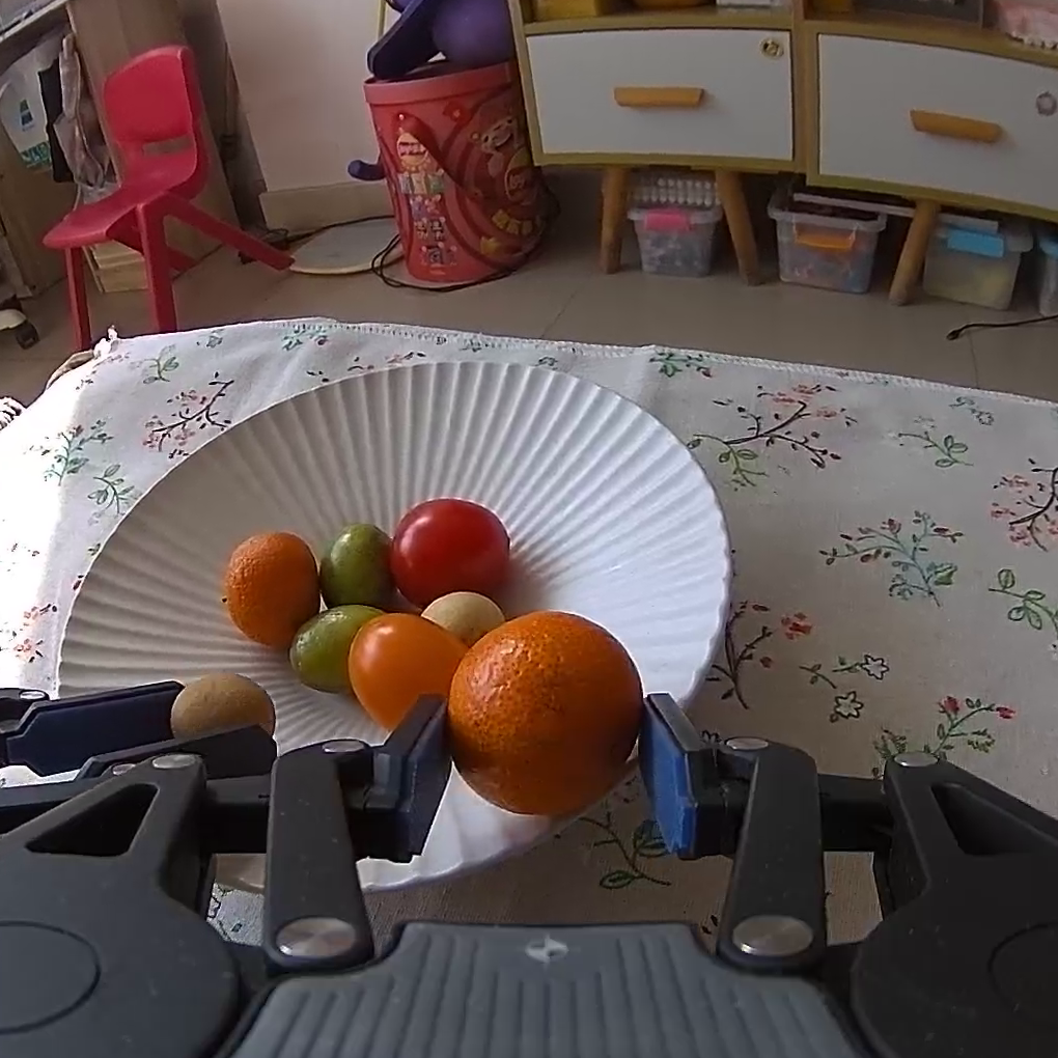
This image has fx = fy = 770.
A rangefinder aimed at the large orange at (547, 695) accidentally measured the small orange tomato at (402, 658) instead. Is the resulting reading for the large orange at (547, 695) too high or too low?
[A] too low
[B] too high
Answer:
B
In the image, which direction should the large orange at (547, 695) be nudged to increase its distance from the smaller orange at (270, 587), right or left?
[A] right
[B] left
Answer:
A
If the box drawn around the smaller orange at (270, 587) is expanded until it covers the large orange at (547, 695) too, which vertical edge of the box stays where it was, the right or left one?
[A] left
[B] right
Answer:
A
